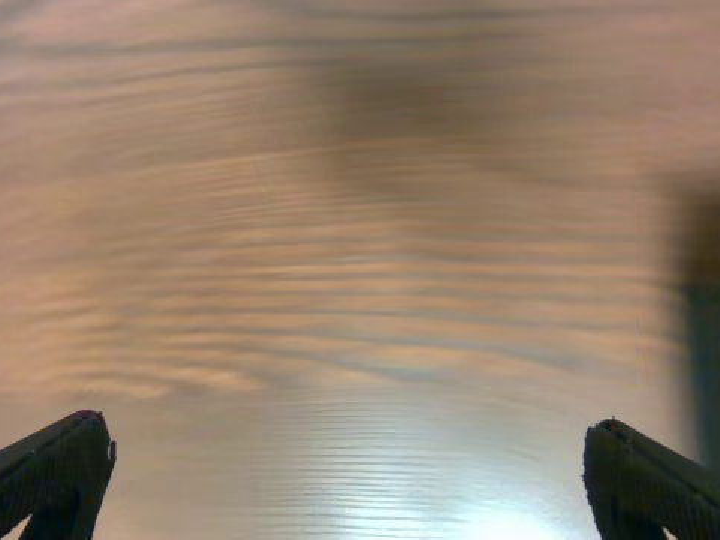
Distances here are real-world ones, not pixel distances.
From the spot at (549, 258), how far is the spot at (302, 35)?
about 198 millimetres
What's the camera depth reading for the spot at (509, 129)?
about 276 millimetres
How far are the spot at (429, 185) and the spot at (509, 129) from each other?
about 54 millimetres
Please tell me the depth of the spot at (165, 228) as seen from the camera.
about 304 millimetres
